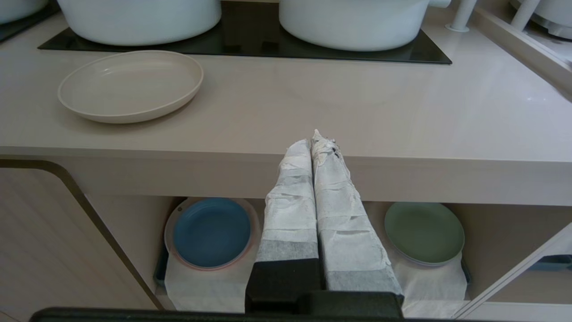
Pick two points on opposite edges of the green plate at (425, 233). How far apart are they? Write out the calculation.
Physical size ~ 17.9 cm
Endpoints: (386, 232), (464, 235)
Apparent size = sqrt((464 - 386)**2 + (235 - 232)**2) = 78 px
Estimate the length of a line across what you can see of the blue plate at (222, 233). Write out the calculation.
Physical size ~ 18.7 cm
Endpoints: (173, 233), (250, 233)
Apparent size = 250 - 173 = 77 px
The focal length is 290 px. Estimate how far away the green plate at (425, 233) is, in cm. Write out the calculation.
Distance = focal length * physical size / apparent size = 290 * 17.9 / 78 = 66.6 cm
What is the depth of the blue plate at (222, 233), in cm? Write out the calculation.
Distance = focal length * physical size / apparent size = 290 * 18.7 / 77 = 70.4 cm
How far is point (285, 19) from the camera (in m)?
0.580
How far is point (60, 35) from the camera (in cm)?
55.9
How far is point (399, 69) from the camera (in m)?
0.515
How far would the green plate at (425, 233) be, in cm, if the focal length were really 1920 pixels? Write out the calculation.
Distance = focal length * physical size / apparent size = 1920 * 17.9 / 78 = 440.6 cm
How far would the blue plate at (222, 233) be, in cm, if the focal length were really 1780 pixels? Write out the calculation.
Distance = focal length * physical size / apparent size = 1780 * 18.7 / 77 = 432.3 cm
